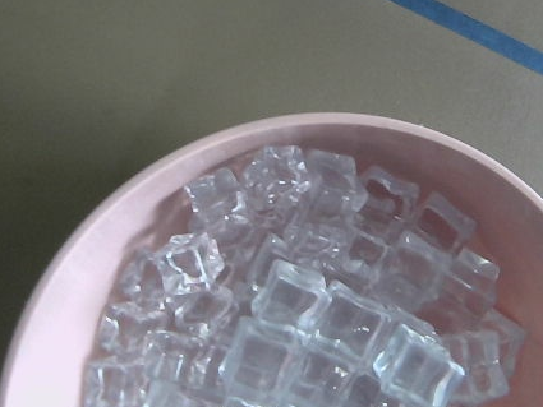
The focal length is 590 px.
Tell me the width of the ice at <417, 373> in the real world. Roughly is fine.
Close to 3 cm.
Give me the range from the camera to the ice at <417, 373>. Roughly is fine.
Looks like 21 cm.
